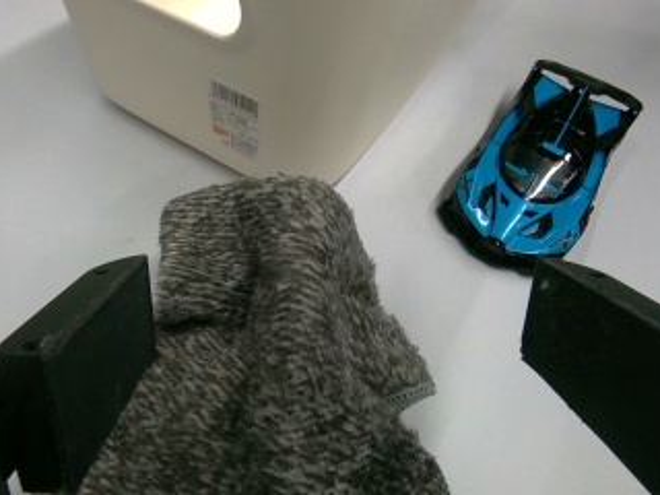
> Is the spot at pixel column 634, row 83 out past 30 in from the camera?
no
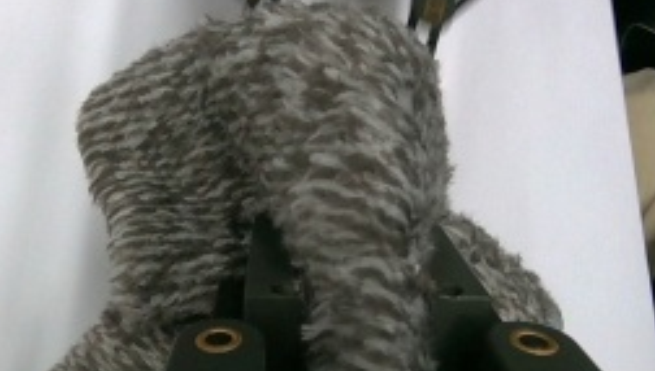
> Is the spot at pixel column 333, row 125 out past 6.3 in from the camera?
no
